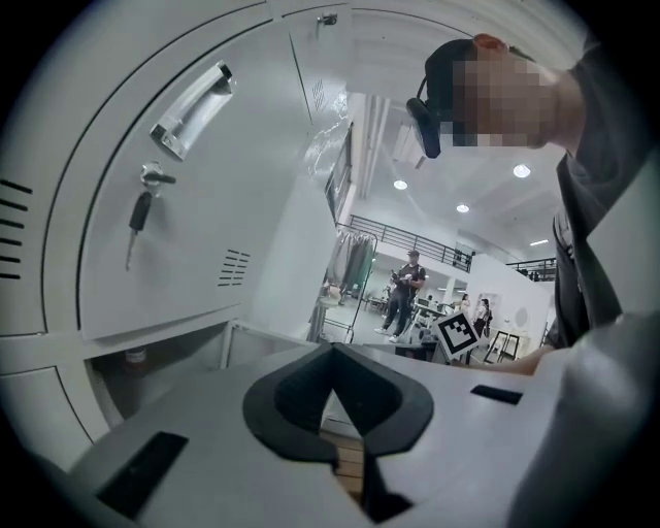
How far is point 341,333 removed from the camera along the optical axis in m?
2.386

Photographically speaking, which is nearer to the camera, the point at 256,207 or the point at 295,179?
the point at 256,207

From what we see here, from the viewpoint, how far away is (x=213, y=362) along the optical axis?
1.063 ft

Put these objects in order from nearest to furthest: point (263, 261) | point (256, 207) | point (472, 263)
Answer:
point (256, 207), point (263, 261), point (472, 263)

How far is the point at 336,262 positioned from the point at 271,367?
73.48 inches

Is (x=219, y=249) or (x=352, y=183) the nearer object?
(x=219, y=249)

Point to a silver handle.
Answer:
[191, 97]

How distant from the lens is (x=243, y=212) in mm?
224

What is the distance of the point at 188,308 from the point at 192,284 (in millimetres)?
35

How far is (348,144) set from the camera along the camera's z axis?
372.7 centimetres

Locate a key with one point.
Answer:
(140, 211)

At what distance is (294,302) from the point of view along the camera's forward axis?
52.0cm

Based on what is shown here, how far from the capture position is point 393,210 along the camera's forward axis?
5.903 metres

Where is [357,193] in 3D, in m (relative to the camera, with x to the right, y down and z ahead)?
(1.205, -2.911, 6.039)

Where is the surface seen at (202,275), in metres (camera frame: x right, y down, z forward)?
(-0.168, 0.016, 0.177)

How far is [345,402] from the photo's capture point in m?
0.083

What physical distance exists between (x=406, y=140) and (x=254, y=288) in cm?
516.3

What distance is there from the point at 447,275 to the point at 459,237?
5.749ft

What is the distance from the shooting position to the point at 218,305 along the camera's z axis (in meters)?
0.222
